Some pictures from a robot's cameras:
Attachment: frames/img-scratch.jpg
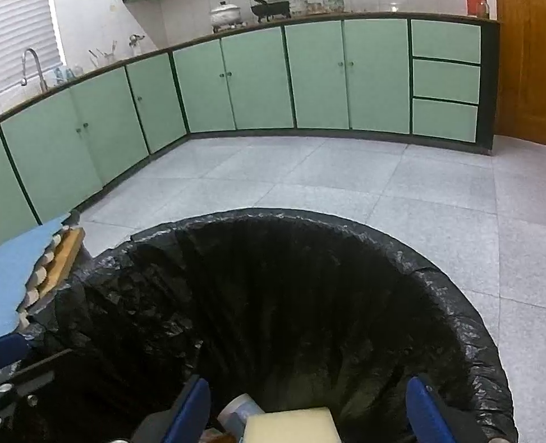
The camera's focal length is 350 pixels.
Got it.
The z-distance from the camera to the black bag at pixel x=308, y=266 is 11.0 inches.
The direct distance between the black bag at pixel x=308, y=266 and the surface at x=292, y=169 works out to 59.0 inches.
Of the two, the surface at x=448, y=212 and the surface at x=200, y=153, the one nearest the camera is the surface at x=448, y=212.
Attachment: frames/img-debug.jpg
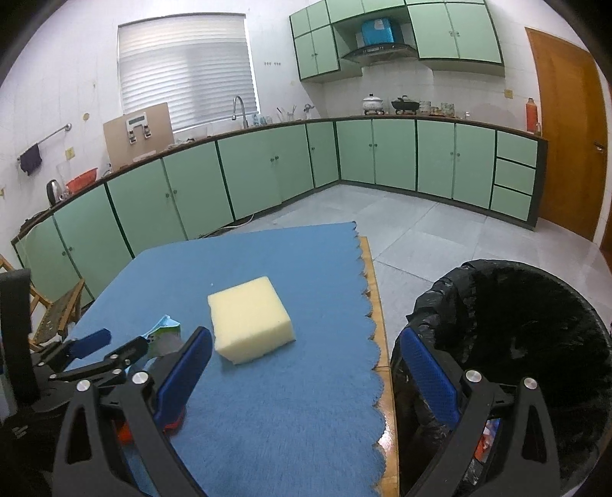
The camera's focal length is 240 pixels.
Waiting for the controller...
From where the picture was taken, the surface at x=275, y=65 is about 79.7 inches away.
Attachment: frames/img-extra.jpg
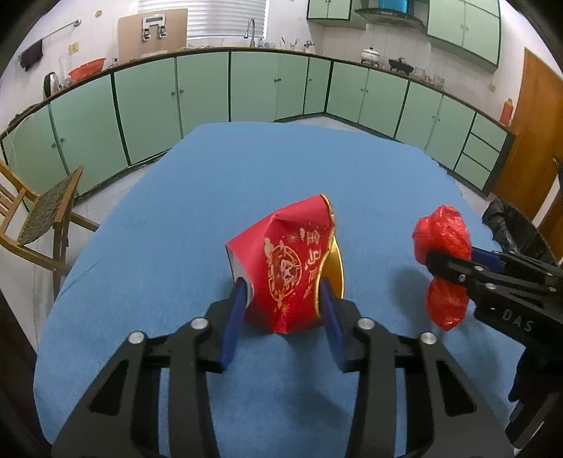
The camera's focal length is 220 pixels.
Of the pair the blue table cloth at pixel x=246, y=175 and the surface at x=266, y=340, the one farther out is the blue table cloth at pixel x=246, y=175.
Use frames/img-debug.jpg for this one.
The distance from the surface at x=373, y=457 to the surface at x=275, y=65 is 122.2 inches.
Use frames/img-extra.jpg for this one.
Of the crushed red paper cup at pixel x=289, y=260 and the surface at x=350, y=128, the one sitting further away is the surface at x=350, y=128.
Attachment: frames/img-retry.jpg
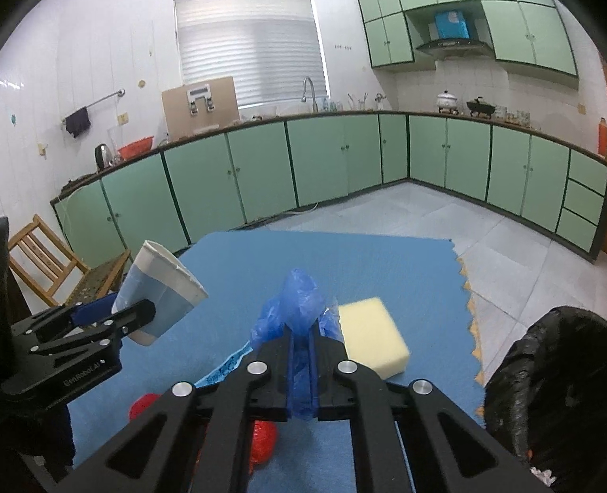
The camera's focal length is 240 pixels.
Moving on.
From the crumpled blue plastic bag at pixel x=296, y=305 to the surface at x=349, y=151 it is 79.8 inches.
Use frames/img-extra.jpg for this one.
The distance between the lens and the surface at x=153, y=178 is 10.5 inches.
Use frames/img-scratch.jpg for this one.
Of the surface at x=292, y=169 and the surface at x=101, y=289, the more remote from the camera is the surface at x=292, y=169.
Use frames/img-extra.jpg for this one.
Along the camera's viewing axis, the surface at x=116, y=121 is 36.2 inches out.
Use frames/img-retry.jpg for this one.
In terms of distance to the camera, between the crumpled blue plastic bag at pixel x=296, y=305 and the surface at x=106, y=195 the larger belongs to the surface at x=106, y=195.
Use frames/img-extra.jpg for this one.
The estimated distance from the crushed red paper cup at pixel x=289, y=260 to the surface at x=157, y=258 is 5.1 inches.
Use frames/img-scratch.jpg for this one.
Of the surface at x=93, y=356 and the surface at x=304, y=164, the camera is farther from the surface at x=304, y=164.
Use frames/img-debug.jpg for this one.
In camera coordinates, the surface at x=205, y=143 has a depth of 57.2 inches.
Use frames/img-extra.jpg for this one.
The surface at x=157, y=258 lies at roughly 6.8 inches from the camera.
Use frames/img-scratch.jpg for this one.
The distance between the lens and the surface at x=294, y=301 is 11.7 inches.
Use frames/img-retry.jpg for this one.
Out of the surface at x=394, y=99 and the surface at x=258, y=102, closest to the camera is the surface at x=258, y=102.
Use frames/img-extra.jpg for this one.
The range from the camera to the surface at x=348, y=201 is 9.9 inches.
